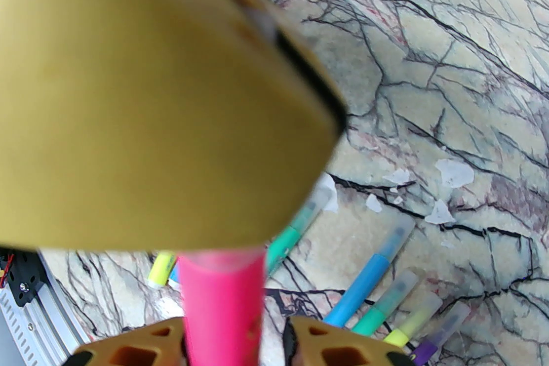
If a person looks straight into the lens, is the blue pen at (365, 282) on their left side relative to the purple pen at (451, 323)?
No
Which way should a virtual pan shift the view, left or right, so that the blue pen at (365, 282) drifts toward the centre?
Right
